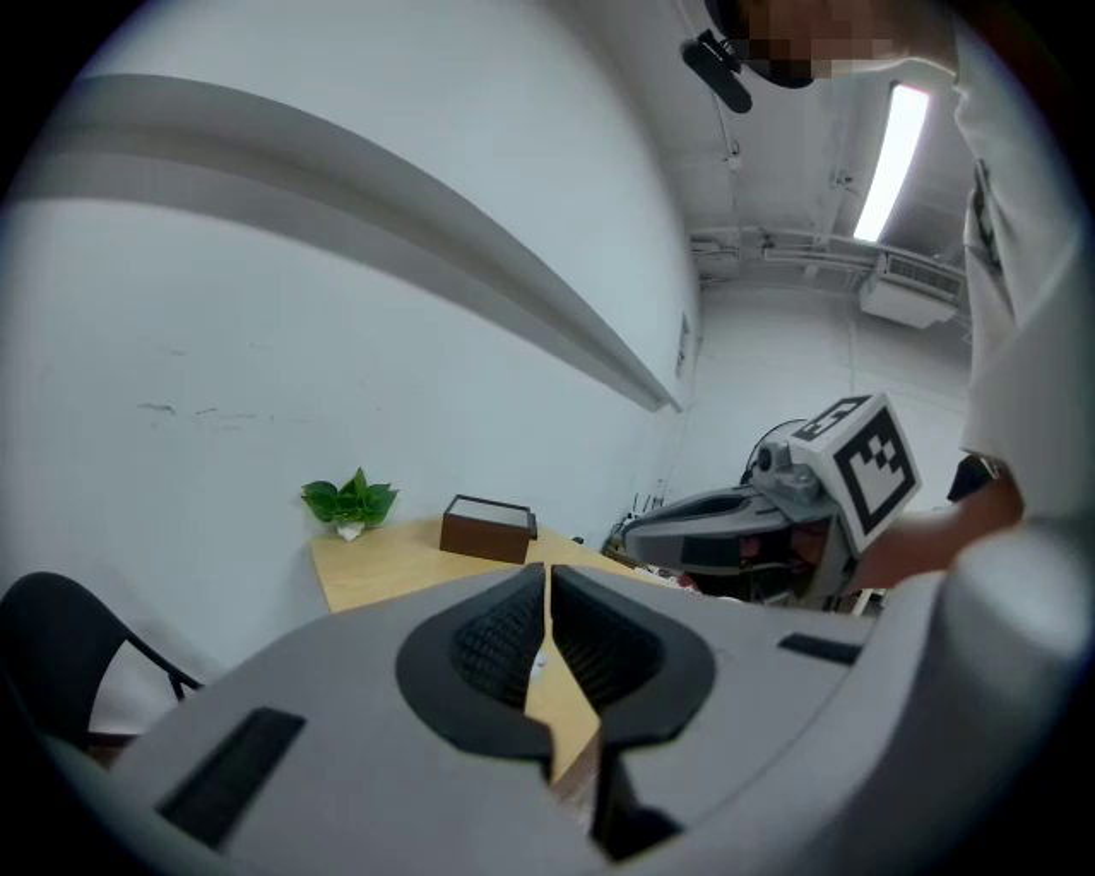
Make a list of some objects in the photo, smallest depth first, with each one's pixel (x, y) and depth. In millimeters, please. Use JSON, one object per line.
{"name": "green potted plant", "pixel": [360, 505], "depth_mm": 477}
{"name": "brown wooden box", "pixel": [473, 526], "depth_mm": 553}

